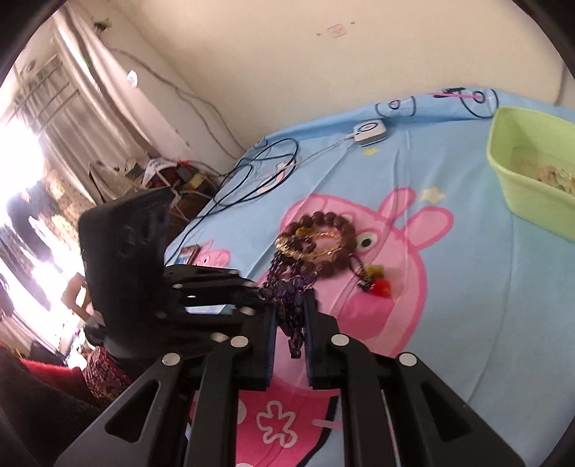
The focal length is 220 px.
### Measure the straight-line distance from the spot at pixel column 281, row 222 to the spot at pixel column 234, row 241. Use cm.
9.4 cm

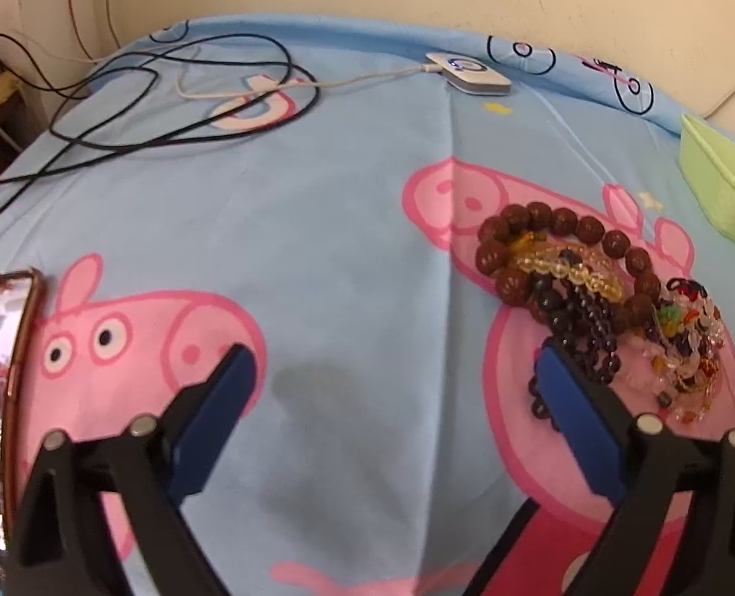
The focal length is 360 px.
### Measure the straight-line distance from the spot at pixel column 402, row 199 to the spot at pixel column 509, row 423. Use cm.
12.8 cm

